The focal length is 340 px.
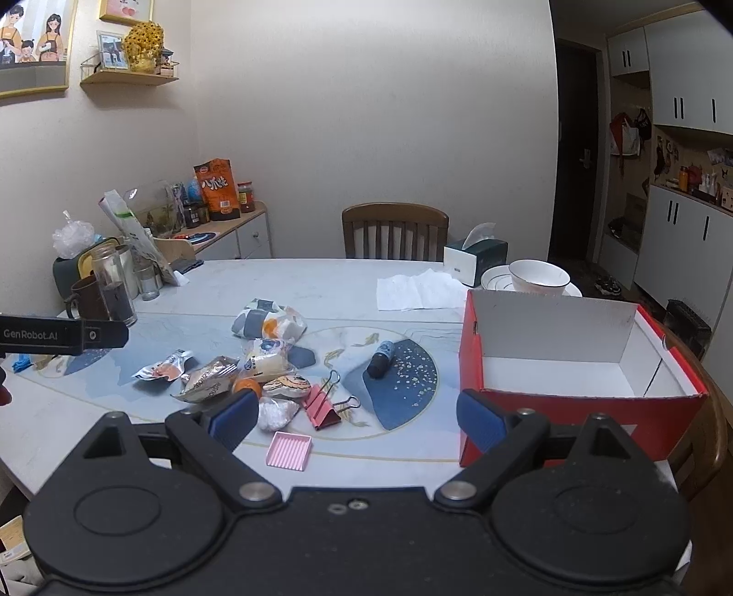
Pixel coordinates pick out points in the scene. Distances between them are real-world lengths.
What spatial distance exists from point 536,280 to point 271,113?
1.274m

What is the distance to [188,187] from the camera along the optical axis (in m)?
1.305

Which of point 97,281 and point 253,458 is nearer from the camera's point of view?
point 253,458

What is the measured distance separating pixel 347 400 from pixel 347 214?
43.56 inches

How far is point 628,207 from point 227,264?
2.920m

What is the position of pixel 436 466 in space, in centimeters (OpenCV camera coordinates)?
(7.9, 15.9, 32.3)

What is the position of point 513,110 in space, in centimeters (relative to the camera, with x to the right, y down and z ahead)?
(62.7, -83.0, 111.4)

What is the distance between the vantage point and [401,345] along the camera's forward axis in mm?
523

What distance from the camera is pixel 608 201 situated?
7.808ft

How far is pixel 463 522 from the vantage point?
4.8 centimetres

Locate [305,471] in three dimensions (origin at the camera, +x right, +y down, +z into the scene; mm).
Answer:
(-56, 163, 324)

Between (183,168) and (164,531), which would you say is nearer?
(164,531)

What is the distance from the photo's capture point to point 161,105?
3.451 feet

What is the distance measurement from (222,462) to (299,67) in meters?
1.533

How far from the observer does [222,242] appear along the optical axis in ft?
3.642

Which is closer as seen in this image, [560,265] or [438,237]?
[438,237]

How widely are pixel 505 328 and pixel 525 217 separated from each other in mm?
1103

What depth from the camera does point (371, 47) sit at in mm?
1076

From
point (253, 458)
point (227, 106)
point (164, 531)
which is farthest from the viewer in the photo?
point (227, 106)

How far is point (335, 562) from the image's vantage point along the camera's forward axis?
1.58 inches

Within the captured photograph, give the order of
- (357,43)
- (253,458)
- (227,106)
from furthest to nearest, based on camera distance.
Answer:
(227,106)
(357,43)
(253,458)

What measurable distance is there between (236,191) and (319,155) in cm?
37.9

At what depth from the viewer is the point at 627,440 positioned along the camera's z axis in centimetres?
6.4
